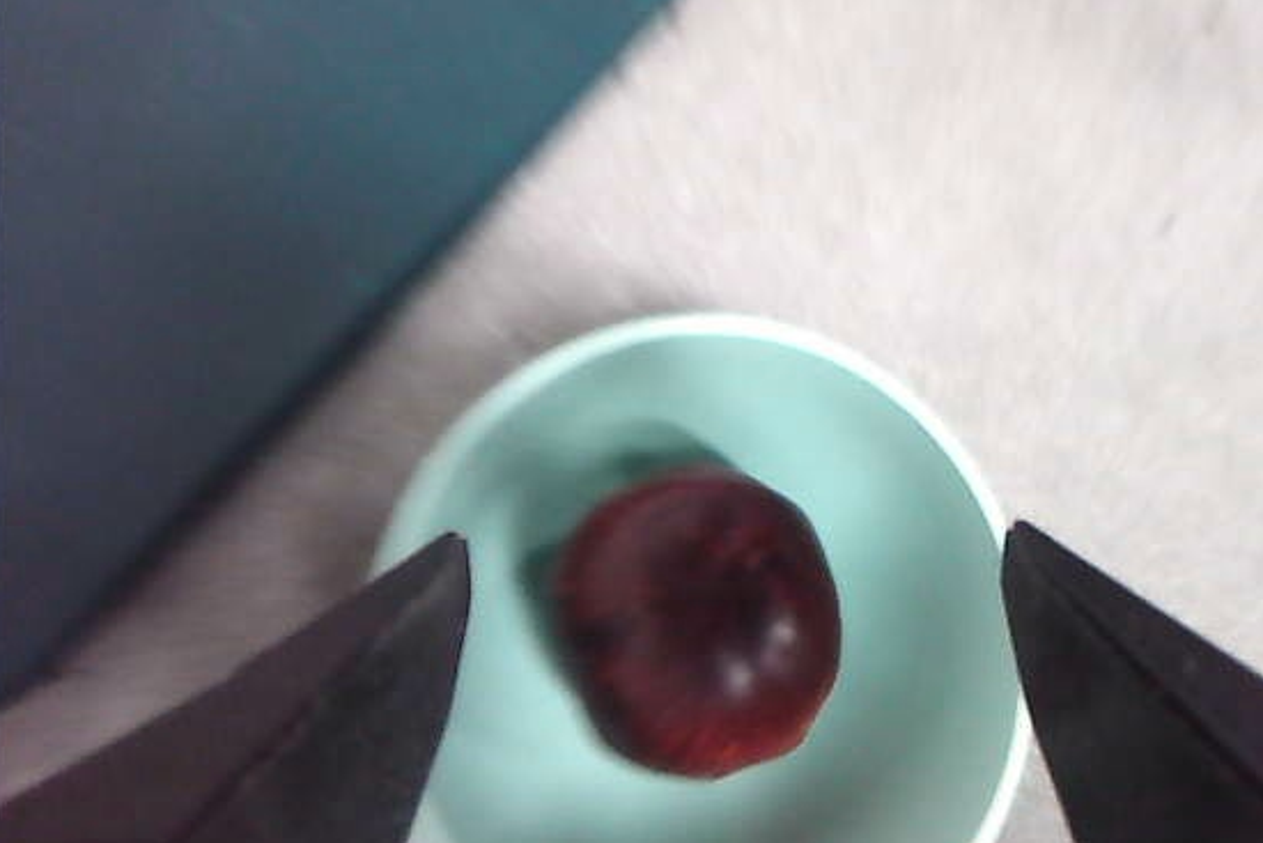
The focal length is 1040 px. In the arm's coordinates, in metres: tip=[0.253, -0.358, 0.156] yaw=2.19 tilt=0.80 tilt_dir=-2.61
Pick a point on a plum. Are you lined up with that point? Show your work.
Plum: pixel (696, 623)
Where the gripper would land, going straight down: (715, 639)
Offset right in the picture ≈ -0.003 m
Offset up in the picture ≈ 0.003 m
Picture right, in the arm's axes = (cos(yaw), sin(yaw)) = (cos(2.19), sin(2.19)) = (-0.580, 0.814)
Picture up, in the arm's axes = (-sin(yaw), cos(yaw)) = (-0.814, -0.580)
Move = offset right * picture right + offset up * picture up = -0.003 * (-0.580, 0.814) + 0.003 * (-0.814, -0.580) = (-0.001, -0.004) m
Goal = tip + move = (0.253, -0.358) + (-0.001, -0.004) = (0.252, -0.362) m
Distance to move = sqrt((-0.001)^2 + (-0.004)^2) = 0.004 m
Lined up (within 0.02 m)? 0.004 < 0.02, so yes
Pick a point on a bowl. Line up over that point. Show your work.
Bowl: pixel (919, 515)
Where the gripper would land, going straight down: (715, 639)
Offset right in the picture ≈ 0.045 m
Offset up in the picture ≈ 0.029 m
Picture right, in the arm's axes = (cos(yaw), sin(yaw)) = (cos(2.19), sin(2.19)) = (-0.580, 0.814)
Picture up, in the arm's axes = (-sin(yaw), cos(yaw)) = (-0.814, -0.580)
Move = offset right * picture right + offset up * picture up = 0.045 * (-0.580, 0.814) + 0.029 * (-0.814, -0.580) = (-0.050, 0.020) m
Goal = tip + move = (0.253, -0.358) + (-0.050, 0.020) = (0.203, -0.338) m
Distance to move = sqrt((-0.050)^2 + 0.020^2) = 0.054 m
Lined up before the move (within 0.02 m)? 0.054 >= 0.02, so no
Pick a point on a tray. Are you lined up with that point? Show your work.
Tray: pixel (239, 125)
Where the gripper would land, going straight down: (715, 639)
Offset right in the picture ≈ -0.119 m
Offset up in the picture ≈ 0.131 m
Picture right, in the arm's axes = (cos(yaw), sin(yaw)) = (cos(2.19), sin(2.19)) = (-0.580, 0.814)
Picture up, in the arm's axes = (-sin(yaw), cos(yaw)) = (-0.814, -0.580)
Move = offset right * picture right + offset up * picture up = -0.119 * (-0.580, 0.814) + 0.131 * (-0.814, -0.580) = (-0.038, -0.173) m
Goal = tip + move = (0.253, -0.358) + (-0.038, -0.173) = (0.215, -0.531) m
Distance to move = sqrt((-0.038)^2 + (-0.173)^2) = 0.177 m
Lined up (within 0.02 m)? 0.177 >= 0.02, so no
